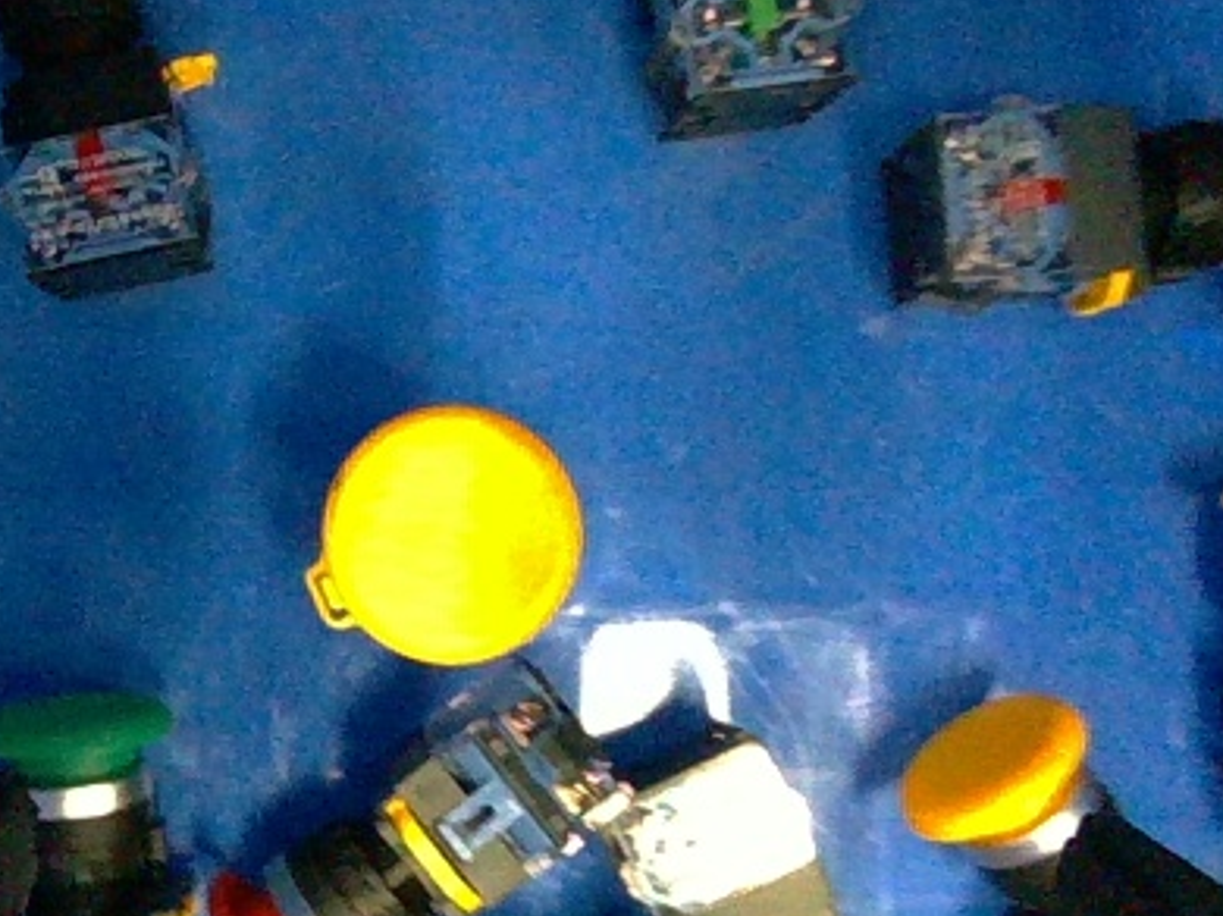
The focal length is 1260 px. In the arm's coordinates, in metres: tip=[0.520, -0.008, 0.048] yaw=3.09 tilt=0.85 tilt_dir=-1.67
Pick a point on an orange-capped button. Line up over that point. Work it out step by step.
Orange-capped button: pixel (995, 773)
Where the gripper would land: (427, 899)
Error right in the picture ≈ 0.104 m
Error up in the picture ≈ 0.023 m
Picture right, in the arm's axes = (cos(yaw), sin(yaw)) = (cos(3.09), sin(3.09)) = (-0.999, 0.052)
Picture up, in the arm's axes = (-sin(yaw), cos(yaw)) = (-0.052, -0.999)
Move = error right · picture right + error up · picture up = 0.104 · (-0.999, 0.052) + 0.023 · (-0.052, -0.999) = (-0.105, -0.018) m
Goal = tip + move = (0.520, -0.008) + (-0.105, -0.018) = (0.415, -0.026) m
Length of the move = √((-0.105)² + (-0.018)²) = 0.107 m
Lined up to begin with (within 0.02 m)? 0.107 ≥ 0.02, so no
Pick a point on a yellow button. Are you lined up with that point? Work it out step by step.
Yellow button: pixel (453, 537)
Where the gripper would land: (427, 899)
Error right in the picture ≈ -0.001 m
Error up in the picture ≈ 0.047 m
Picture right, in the arm's axes = (cos(yaw), sin(yaw)) = (cos(3.09), sin(3.09)) = (-0.999, 0.052)
Picture up, in the arm's axes = (-sin(yaw), cos(yaw)) = (-0.052, -0.999)
Move = error right · picture right + error up · picture up = -0.001 · (-0.999, 0.052) + 0.047 · (-0.052, -0.999) = (-0.001, -0.047) m
Goal = tip + move = (0.520, -0.008) + (-0.001, -0.047) = (0.519, -0.055) m
Length of the move = √((-0.001)² + (-0.047)²) = 0.047 m
Lined up (within 0.02 m)? 0.047 ≥ 0.02, so no
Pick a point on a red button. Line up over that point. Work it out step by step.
Red button: pixel (368, 898)
Where the gripper would land: (427, 899)
Error right in the picture ≈ -0.010 m
Error up in the picture ≈ -0.001 m
Picture right, in the arm's axes = (cos(yaw), sin(yaw)) = (cos(3.09), sin(3.09)) = (-0.999, 0.052)
Picture up, in the arm's axes = (-sin(yaw), cos(yaw)) = (-0.052, -0.999)
Move = error right · picture right + error up · picture up = -0.010 · (-0.999, 0.052) + (-0.001) · (-0.052, -0.999) = (0.010, 0.000) m
Goal = tip + move = (0.520, -0.008) + (0.010, 0.000) = (0.530, -0.008) m
Length of the move = √(0.010² + 0.000²) = 0.010 m
Lined up to begin with (within 0.02 m)? 0.010 < 0.02, so yes
